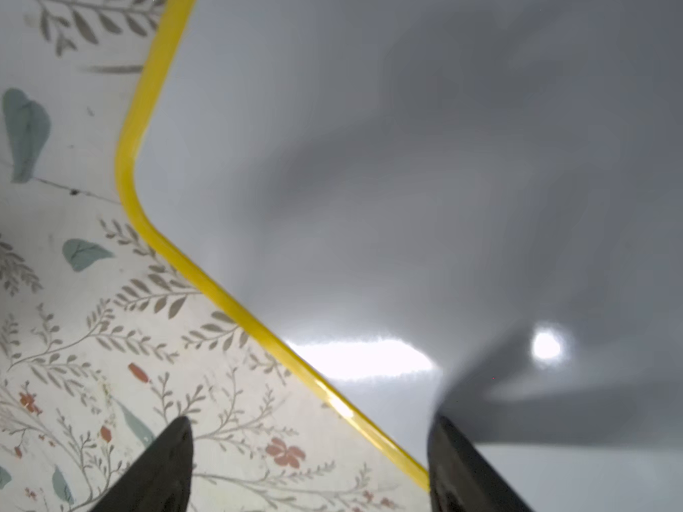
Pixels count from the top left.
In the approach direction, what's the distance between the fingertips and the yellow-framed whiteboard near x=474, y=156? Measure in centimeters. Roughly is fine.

Roughly 1 centimeter.

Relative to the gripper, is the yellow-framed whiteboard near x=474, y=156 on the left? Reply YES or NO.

NO.

